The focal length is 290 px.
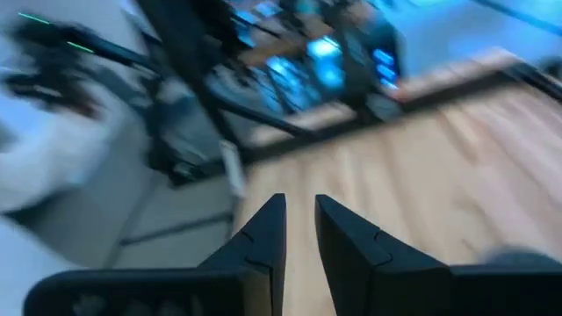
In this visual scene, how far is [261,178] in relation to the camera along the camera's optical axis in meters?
0.788

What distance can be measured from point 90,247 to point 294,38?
2303 millimetres

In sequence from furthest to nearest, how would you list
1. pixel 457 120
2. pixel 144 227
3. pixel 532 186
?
pixel 144 227 → pixel 457 120 → pixel 532 186

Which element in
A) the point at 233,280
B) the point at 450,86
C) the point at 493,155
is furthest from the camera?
the point at 450,86

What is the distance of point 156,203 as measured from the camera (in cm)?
244.6

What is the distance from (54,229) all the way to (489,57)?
3683 mm

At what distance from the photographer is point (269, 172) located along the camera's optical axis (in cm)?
79.4

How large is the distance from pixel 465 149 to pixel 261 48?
1379 millimetres

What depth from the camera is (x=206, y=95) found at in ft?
2.338

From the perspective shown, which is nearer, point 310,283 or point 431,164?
point 310,283

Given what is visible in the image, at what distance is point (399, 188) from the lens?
1.898 feet

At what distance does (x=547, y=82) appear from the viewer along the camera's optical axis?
1.989 feet

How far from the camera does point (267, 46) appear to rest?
169.2 centimetres

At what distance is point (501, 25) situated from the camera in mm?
2320

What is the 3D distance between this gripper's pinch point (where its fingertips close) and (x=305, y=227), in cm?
51.1

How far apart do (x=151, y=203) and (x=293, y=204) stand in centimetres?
216.5

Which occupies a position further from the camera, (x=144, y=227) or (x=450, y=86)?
(x=144, y=227)

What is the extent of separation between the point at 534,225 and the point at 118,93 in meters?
2.584

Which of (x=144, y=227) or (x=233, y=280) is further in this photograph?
(x=144, y=227)

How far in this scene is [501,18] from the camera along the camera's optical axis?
2390mm

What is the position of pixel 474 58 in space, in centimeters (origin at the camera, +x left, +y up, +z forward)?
(-52.9, 26.8, 76.9)

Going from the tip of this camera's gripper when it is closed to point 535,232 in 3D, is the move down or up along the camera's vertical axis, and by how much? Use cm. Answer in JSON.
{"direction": "down", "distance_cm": 9.3}

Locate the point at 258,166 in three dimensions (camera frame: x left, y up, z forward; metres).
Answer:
(0.060, -0.026, 0.837)

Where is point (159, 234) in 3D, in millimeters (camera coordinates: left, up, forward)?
(882, -571, 2100)

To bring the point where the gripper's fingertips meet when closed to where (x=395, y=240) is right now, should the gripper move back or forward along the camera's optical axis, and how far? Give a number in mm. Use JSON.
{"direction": "back", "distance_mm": 39}

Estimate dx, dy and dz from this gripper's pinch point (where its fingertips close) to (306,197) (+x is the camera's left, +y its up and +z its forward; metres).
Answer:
(-0.051, -0.076, 0.556)

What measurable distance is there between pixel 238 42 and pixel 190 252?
54.95 inches
